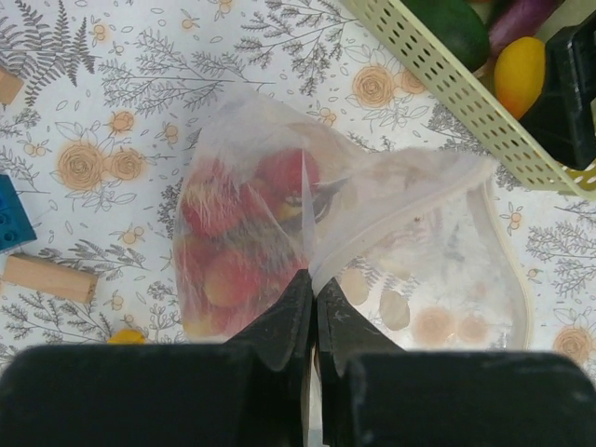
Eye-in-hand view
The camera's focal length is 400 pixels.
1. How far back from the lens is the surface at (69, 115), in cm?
37.5 cm
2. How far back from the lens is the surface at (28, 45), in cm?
37.2 cm
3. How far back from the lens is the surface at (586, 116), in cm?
26.9 cm
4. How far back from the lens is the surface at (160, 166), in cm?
37.7 cm
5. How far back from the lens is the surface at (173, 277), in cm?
38.2 cm
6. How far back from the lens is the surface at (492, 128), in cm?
33.0 cm
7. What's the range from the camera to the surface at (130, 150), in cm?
37.6 cm
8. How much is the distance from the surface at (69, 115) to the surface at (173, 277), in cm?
17.6 cm
